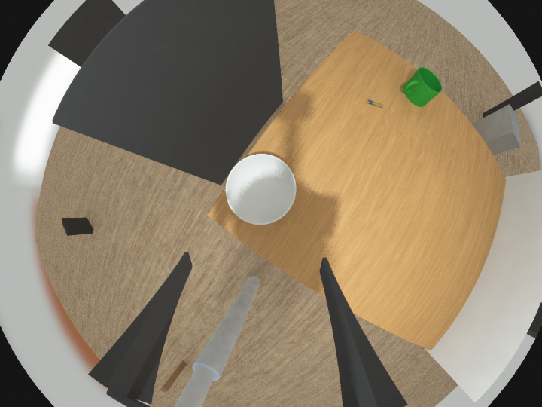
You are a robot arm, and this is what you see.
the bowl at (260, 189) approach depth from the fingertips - 25 centimeters.
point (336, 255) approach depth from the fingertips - 18 centimeters.
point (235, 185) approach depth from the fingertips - 24 centimeters.
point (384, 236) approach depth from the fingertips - 19 centimeters.
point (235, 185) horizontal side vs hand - Left.
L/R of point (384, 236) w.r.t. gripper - Right.
